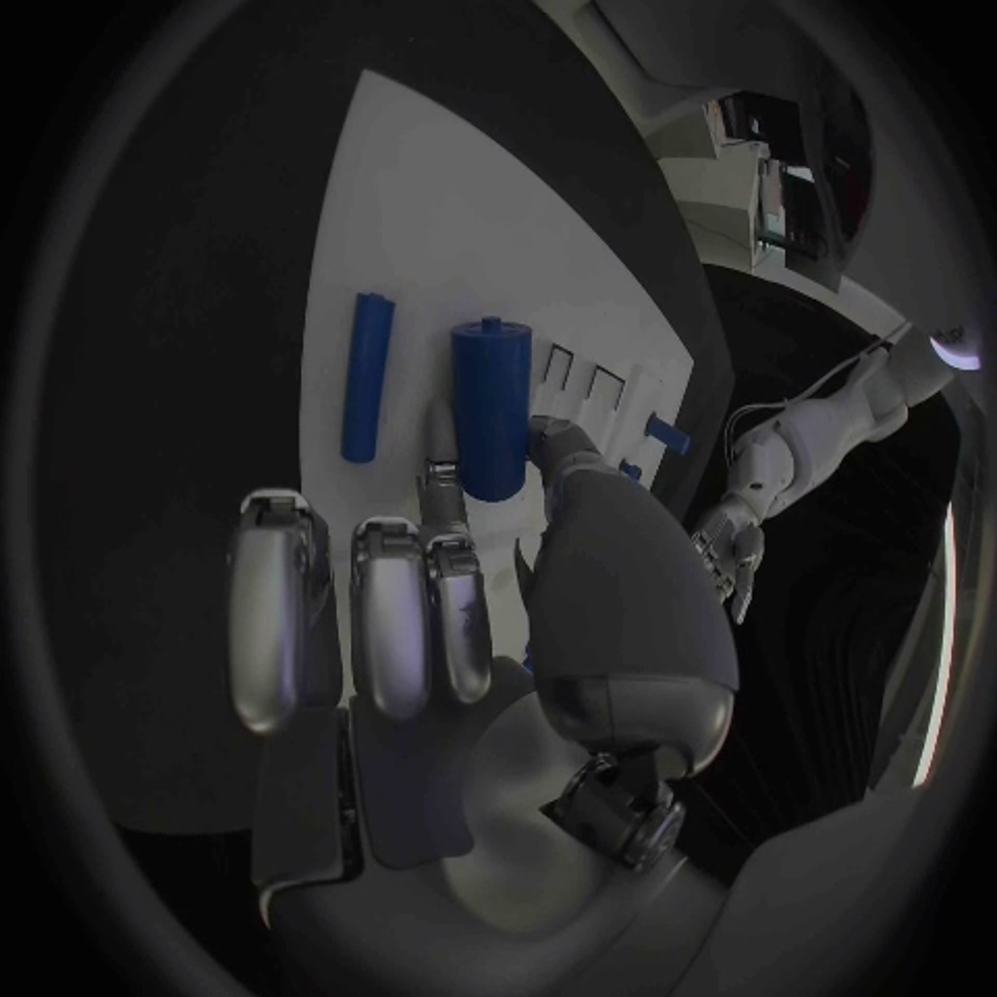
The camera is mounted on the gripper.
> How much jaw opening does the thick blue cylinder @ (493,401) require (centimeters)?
roughly 3.3 cm
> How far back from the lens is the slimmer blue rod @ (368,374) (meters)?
roughly 0.092 m
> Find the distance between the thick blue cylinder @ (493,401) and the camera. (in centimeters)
roughly 10.9 cm
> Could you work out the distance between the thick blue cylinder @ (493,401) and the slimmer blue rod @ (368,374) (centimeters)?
roughly 4.9 cm
